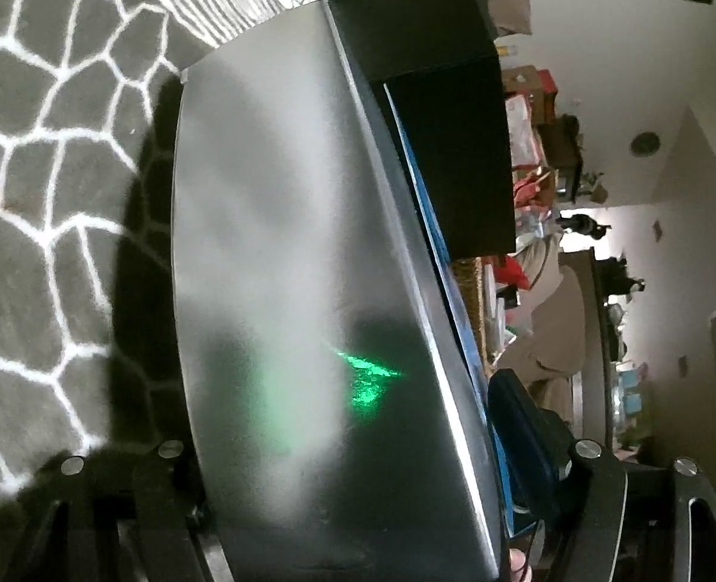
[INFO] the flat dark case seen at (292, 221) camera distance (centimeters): 8.1
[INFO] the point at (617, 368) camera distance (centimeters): 175.4
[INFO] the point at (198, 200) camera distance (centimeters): 9.1
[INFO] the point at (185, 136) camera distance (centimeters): 9.8
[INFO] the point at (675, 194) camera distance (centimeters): 232.7
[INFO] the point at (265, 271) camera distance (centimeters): 8.0
